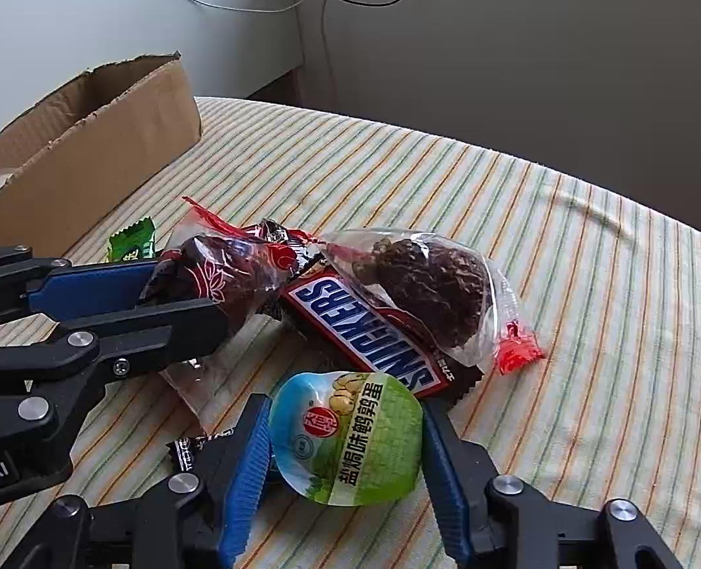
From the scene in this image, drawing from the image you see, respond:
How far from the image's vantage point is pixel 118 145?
19.7 cm

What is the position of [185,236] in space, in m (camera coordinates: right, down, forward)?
(-0.054, -0.016, 0.124)

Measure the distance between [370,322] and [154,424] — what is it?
0.089 metres

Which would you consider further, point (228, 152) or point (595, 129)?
point (595, 129)

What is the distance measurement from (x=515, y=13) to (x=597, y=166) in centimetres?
25.9

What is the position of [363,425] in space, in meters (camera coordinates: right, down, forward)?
(0.003, 0.036, 0.100)

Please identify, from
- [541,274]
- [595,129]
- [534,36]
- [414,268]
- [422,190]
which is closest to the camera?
[414,268]

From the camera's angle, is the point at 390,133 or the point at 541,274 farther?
the point at 390,133

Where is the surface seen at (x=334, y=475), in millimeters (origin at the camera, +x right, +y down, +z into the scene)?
(-4, 51, 99)

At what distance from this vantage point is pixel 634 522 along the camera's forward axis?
5.6 cm

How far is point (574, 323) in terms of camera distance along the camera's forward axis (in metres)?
0.143

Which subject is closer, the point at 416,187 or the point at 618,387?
the point at 618,387

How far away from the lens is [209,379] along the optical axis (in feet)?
0.459

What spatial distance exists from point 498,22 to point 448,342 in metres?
0.542

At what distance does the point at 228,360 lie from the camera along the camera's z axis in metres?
0.147

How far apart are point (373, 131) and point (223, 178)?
0.319 ft

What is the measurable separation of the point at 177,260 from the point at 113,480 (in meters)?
0.084

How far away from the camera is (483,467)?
82 mm

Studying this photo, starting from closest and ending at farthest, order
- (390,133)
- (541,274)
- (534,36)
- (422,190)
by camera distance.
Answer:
(541,274) → (422,190) → (390,133) → (534,36)

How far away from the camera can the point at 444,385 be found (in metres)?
0.123

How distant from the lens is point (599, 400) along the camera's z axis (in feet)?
0.400

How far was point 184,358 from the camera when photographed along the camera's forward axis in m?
0.114

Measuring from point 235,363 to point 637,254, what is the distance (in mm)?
191
